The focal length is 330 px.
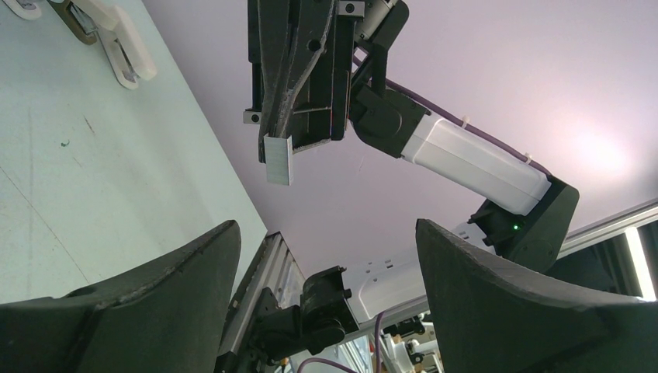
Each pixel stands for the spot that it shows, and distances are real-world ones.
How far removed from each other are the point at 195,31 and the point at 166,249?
476 millimetres

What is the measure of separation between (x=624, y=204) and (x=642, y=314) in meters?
0.935

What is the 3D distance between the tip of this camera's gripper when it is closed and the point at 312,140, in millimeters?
93

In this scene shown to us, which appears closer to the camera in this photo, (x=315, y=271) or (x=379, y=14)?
(x=379, y=14)

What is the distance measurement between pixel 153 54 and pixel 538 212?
24.24 inches

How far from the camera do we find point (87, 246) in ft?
0.919

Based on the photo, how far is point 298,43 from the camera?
0.663 feet

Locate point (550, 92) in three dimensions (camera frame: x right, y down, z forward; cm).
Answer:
(45.1, -19.6, 67.7)

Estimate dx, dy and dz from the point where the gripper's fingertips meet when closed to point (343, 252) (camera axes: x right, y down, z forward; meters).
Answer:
(0.031, 0.133, 0.634)

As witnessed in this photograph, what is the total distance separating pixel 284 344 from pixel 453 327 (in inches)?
15.40

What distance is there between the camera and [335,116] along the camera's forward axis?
0.237 m

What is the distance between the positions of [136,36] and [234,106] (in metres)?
0.264

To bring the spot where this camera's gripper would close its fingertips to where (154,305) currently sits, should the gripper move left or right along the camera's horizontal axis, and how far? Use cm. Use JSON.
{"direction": "left", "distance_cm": 3.9}

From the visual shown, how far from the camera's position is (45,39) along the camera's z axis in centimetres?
33.7

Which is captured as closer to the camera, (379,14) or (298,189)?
(379,14)

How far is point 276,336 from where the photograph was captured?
447 millimetres

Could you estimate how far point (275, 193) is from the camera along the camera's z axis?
744 mm

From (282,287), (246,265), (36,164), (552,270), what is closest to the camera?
(36,164)

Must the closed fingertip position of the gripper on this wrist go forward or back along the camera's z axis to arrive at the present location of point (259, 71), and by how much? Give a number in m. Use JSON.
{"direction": "forward", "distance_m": 0.096}

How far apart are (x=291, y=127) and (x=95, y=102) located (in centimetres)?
30.8

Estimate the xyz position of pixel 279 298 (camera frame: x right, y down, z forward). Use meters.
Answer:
(-0.093, 0.201, 0.605)

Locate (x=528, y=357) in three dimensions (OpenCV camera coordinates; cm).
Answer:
(3.9, 3.4, 6.5)

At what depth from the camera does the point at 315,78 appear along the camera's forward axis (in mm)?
226

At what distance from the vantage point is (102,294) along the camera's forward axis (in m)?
0.069

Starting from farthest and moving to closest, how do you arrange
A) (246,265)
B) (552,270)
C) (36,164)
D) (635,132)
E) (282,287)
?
(552,270), (635,132), (282,287), (246,265), (36,164)

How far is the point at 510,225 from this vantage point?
394mm

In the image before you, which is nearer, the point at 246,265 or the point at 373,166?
the point at 246,265
